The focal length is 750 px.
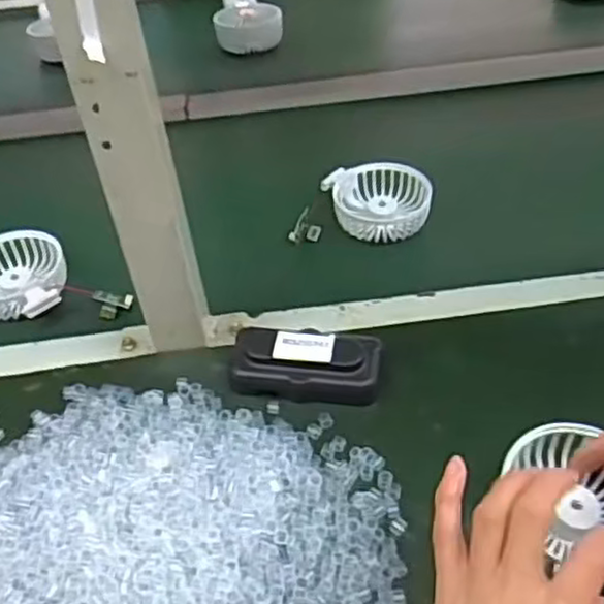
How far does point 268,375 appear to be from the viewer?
0.518m

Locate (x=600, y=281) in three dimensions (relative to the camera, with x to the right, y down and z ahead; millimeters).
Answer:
(238, -17, 595)

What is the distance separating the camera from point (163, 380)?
0.542 metres

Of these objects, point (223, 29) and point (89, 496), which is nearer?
point (89, 496)

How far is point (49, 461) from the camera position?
0.493 metres

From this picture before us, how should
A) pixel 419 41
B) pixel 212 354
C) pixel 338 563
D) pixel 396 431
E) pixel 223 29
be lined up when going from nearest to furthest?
pixel 338 563 < pixel 396 431 < pixel 212 354 < pixel 223 29 < pixel 419 41

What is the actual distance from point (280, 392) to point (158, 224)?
0.141m

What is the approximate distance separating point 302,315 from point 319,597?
9.14 inches

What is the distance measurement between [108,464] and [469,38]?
824 millimetres

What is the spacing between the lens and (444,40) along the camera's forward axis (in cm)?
106.9

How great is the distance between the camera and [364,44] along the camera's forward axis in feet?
3.922

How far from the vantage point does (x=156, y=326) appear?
0.544m

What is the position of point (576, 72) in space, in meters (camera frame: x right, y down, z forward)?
(0.330, -0.275, 0.885)

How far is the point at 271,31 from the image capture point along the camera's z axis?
3.176ft

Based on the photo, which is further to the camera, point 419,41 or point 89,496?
point 419,41

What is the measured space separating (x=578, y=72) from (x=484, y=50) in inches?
7.40

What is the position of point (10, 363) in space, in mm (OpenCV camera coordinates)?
(-223, 47, 577)

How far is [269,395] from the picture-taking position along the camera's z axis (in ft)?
1.731

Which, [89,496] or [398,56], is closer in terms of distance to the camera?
[89,496]

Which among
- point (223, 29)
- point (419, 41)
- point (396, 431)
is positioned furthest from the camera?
point (419, 41)

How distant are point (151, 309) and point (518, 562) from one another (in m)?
0.295

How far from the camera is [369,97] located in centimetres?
88.8

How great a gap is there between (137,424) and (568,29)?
0.837m
